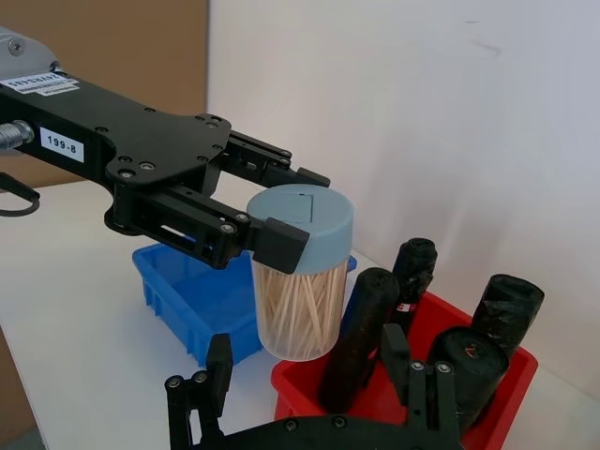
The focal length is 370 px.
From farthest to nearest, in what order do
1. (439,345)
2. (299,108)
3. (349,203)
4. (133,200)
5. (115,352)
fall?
(299,108), (115,352), (439,345), (349,203), (133,200)

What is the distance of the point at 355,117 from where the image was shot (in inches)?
22.82

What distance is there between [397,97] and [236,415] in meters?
0.45

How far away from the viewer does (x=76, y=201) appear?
0.65 metres

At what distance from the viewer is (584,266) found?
418mm

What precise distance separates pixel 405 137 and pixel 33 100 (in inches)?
18.37

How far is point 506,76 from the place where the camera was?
41.7cm

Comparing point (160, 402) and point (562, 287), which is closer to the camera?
point (160, 402)

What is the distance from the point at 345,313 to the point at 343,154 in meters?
0.35

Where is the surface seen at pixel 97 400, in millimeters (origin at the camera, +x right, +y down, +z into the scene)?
(-195, 171, 356)

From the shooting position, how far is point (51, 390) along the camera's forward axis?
1.181ft

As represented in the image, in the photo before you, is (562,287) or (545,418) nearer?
(545,418)

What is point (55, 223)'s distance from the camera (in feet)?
1.93

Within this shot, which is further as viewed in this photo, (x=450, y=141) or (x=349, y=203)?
(x=450, y=141)

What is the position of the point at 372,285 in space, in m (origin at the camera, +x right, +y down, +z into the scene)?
(0.061, 0.049, 0.303)

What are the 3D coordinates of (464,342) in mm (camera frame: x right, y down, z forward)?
(119, 84, 262)

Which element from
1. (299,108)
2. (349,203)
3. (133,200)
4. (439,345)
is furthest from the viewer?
(299,108)

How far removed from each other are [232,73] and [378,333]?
2.071 ft

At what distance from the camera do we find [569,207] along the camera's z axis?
1.349ft

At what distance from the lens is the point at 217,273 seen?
53.9 cm

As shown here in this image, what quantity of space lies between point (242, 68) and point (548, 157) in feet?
1.83

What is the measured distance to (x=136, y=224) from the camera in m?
0.14

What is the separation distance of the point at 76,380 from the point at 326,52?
0.55 m
